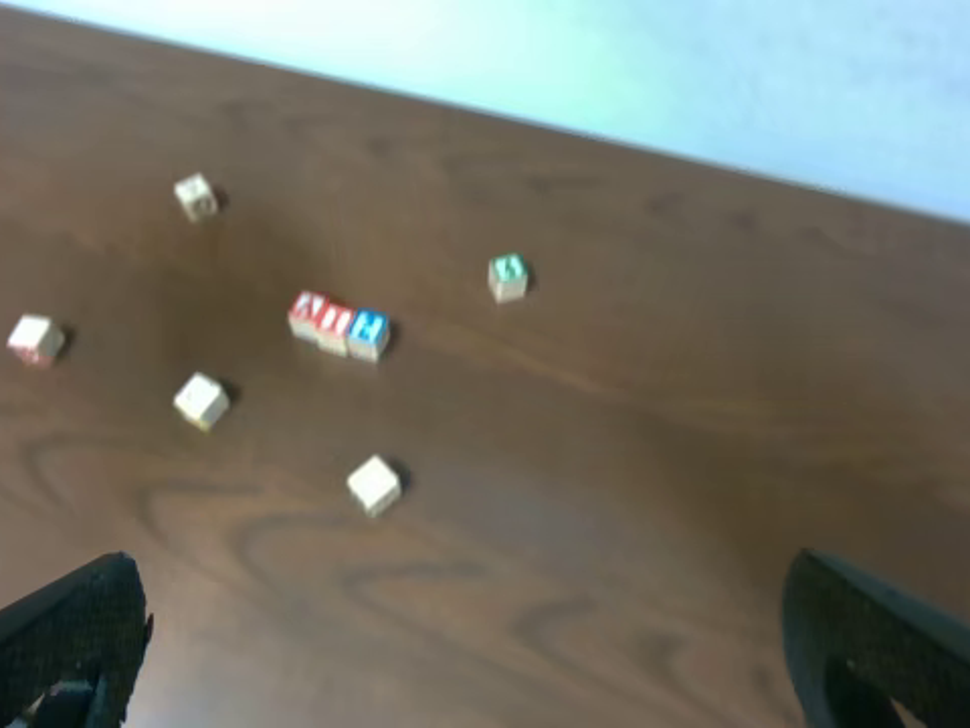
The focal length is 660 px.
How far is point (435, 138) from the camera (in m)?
0.783
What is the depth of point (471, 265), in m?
0.679
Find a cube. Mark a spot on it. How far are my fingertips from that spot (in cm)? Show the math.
Where the fingertips would meet: at (451, 601), depth ≈ 9.5 cm
Cube: at (39, 336), depth ≈ 59.4 cm
Ahead = object depth − fingertip depth = 59.4 − 9.5 = 49.9 cm
Right of the fingertips ≈ -37.7 cm
Down from the fingertips ≈ -5.7 cm
Total distance = √(ahead² + right² + down²) = √(49.9² + (-37.7)² + (-5.7)²) = 62.8 cm
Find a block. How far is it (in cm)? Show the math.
Position in the image: (201, 401)
Opposite edges: (186, 419), (218, 382)
Size in pixels = √((218 − 186)² + (419 − 382)²) = 49 px
True size ≈ 4.0 cm
Distance = focal length × true size ÷ size in pixels = 660 × 4.0 ÷ 49 = 53.9 cm
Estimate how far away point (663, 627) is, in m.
0.491
